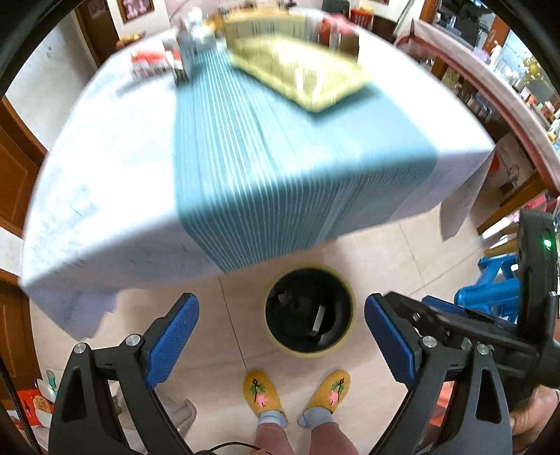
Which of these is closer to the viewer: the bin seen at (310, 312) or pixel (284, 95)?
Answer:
pixel (284, 95)
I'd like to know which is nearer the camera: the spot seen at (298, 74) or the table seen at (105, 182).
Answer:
the table
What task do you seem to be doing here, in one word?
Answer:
Tidying
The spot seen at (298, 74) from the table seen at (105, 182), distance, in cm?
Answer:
19.6 centimetres
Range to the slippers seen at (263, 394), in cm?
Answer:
56.5 centimetres
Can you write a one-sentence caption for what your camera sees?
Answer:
A gripper is held over a round, dark-lined bin on a tiled floor, beside a cloth-covered table.
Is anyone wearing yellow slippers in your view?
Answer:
Yes, someone is.
